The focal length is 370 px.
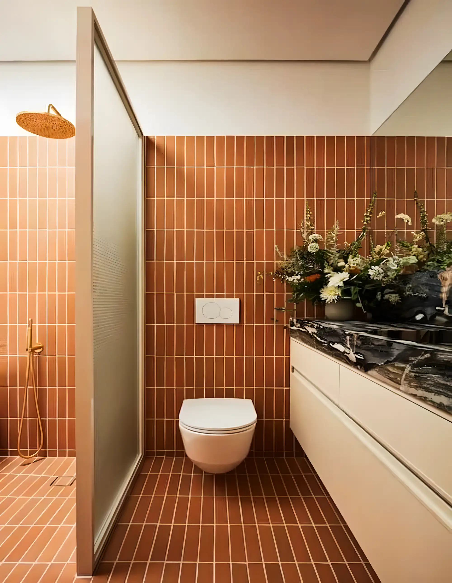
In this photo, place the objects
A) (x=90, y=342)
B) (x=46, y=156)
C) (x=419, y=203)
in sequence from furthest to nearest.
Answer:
(x=46, y=156), (x=419, y=203), (x=90, y=342)

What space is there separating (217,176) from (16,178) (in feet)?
3.98

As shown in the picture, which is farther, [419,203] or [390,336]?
[419,203]

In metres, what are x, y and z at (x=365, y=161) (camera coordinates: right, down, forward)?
(0.87, -0.82, 2.32)

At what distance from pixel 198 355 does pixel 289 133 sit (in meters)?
1.49

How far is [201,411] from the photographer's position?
74.7 inches

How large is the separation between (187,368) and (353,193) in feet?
4.91

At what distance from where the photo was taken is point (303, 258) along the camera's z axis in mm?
2096

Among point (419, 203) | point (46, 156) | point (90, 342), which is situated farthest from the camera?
point (46, 156)

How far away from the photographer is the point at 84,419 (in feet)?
4.33

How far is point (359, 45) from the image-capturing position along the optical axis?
2141 millimetres

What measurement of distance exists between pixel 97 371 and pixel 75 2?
5.88ft

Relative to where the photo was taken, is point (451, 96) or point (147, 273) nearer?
point (451, 96)

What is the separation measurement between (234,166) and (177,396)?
1459 mm

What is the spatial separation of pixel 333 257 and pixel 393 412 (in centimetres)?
117

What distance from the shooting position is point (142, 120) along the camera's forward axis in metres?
2.31

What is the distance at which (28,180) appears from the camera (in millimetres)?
2242

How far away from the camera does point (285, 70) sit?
231 centimetres

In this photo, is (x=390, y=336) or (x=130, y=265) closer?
(x=390, y=336)

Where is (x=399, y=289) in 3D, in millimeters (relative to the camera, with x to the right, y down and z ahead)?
(865, -11, 1849)

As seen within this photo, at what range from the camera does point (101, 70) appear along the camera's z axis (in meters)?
1.49

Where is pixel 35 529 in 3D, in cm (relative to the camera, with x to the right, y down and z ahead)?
(-81, 101, 158)

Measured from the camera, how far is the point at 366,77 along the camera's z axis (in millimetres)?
2322
